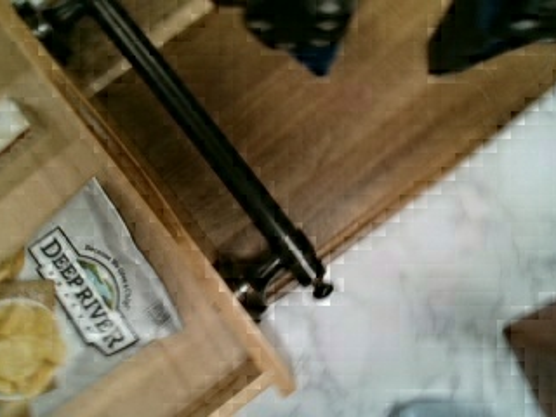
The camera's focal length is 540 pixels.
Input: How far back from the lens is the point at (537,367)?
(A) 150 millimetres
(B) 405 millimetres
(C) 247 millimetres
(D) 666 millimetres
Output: B
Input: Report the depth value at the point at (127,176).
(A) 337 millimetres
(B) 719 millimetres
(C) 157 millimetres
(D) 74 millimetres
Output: A
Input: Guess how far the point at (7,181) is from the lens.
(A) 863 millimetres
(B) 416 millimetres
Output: B
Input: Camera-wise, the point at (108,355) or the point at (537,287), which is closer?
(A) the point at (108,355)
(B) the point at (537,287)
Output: A
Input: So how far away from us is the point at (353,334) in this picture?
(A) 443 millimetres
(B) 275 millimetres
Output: A
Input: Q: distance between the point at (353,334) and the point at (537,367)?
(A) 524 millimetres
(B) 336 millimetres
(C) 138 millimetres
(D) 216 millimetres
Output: C
